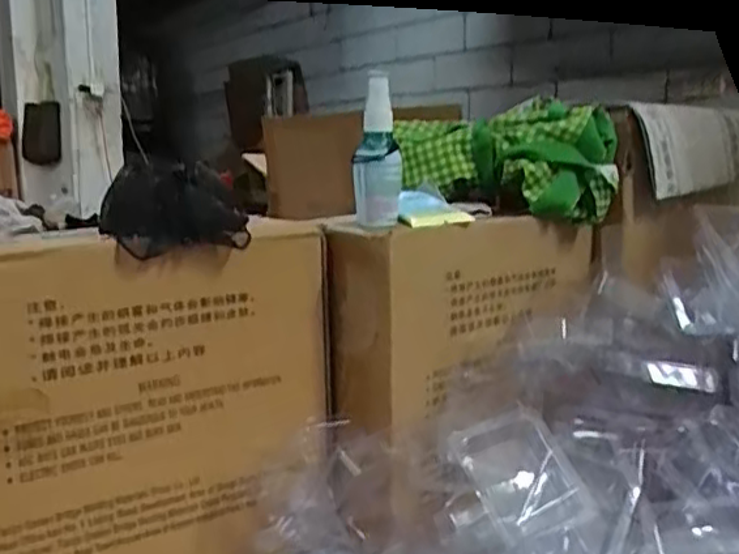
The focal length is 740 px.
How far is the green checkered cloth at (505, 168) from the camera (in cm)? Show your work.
Edge pixels: (394, 136), (617, 168)
Actual size ≈ 21.4 cm
Apparent size = √((617 - 394)² + (168 - 136)²) = 225 px
Depth = focal length × actual size / apparent size = 740 × 21.4 / 225 = 70.4 cm
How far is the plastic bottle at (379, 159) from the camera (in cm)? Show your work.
Edge pixels: (377, 71), (377, 228)
Actual size ≈ 12.5 cm
Apparent size = 228 - 71 = 157 px
Depth = focal length × actual size / apparent size = 740 × 12.5 / 157 = 58.9 cm
